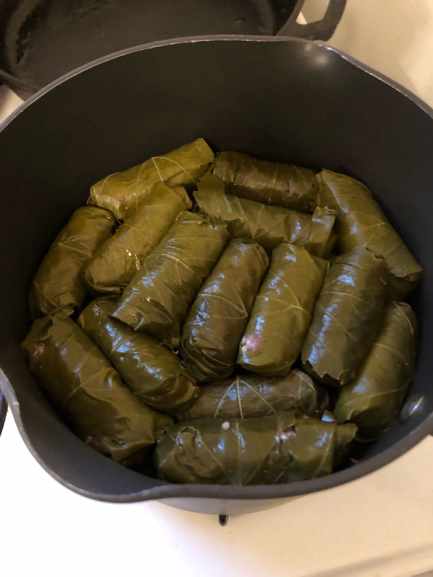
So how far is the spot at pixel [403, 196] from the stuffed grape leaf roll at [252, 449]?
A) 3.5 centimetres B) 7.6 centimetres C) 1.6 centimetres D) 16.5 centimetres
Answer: D
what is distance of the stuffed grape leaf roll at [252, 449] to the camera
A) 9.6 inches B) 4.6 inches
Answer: A
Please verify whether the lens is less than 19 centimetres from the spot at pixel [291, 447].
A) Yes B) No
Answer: B
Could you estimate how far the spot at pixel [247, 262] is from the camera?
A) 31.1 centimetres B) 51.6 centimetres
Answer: A
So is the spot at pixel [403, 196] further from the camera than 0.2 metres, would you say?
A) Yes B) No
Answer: A
